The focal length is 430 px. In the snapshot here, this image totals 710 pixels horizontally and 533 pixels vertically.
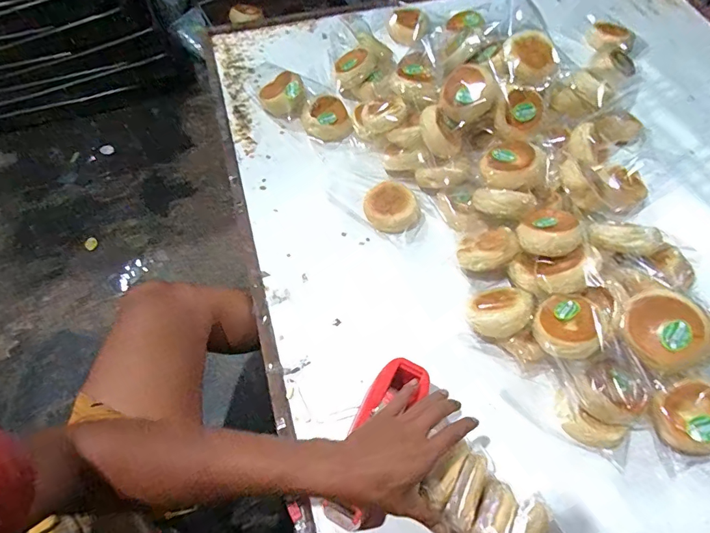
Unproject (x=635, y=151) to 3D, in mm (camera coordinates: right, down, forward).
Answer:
(531, -217, 805)

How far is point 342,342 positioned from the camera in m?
0.649

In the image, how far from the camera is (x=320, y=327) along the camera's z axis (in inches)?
25.90

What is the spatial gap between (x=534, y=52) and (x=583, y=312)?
0.477m

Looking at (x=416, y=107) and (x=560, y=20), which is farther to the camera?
(x=560, y=20)

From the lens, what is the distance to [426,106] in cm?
75.1

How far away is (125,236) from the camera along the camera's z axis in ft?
3.650

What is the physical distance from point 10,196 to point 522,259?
4.115ft

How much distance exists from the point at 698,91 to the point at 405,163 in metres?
0.725

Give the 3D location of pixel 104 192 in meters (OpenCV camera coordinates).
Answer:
(-0.693, -0.204, 1.176)

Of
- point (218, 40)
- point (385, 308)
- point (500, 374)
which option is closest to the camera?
point (500, 374)

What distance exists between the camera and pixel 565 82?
770 mm

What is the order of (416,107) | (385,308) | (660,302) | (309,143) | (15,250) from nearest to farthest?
(660,302)
(385,308)
(416,107)
(309,143)
(15,250)

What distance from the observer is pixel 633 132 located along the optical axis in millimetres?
816

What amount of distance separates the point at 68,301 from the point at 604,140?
1198mm

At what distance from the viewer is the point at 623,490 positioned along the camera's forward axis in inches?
20.88

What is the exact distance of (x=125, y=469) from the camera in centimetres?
36.6

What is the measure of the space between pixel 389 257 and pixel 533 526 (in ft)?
1.365

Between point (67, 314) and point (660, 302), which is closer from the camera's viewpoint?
point (660, 302)

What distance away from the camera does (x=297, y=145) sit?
2.723 feet

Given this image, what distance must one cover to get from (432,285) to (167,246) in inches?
27.83

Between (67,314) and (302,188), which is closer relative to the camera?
(302,188)

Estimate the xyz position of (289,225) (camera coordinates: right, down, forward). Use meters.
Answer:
(-0.116, -0.072, 0.750)
